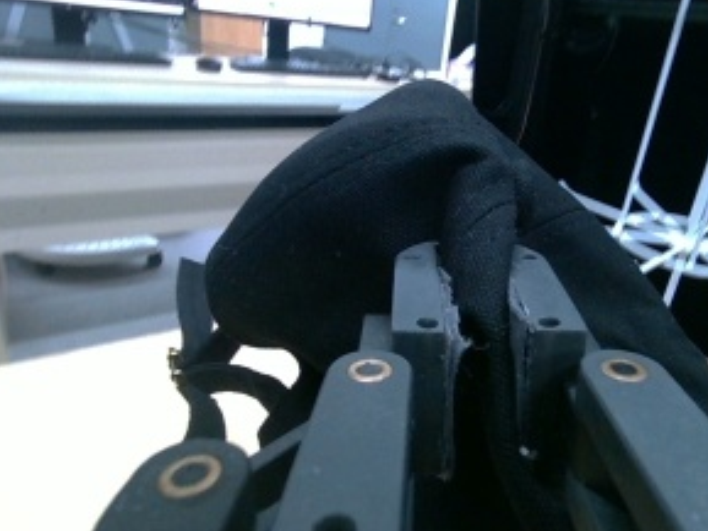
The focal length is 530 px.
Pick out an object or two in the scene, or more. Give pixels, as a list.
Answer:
- small buckle (177, 358)

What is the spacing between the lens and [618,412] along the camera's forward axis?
0.06 meters

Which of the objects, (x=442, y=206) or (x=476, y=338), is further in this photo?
(x=442, y=206)

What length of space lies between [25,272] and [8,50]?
0.72m

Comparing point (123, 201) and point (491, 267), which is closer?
point (491, 267)

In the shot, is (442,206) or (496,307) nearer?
(496,307)

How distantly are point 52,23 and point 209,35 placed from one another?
447 mm

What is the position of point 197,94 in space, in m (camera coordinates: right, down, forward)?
(-0.375, -0.417, 1.323)

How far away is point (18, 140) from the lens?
125.9 cm

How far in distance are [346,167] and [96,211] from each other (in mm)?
1430

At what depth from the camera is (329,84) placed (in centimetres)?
150.6

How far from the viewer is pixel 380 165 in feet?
0.41

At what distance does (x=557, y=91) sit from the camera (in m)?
1.38

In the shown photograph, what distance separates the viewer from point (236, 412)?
18.42 inches

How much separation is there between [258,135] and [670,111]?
1.06 metres

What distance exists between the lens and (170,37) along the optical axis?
1.78m

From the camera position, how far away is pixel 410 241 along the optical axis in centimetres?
12.8

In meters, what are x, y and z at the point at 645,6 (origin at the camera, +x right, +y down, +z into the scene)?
(0.678, -0.605, 1.151)
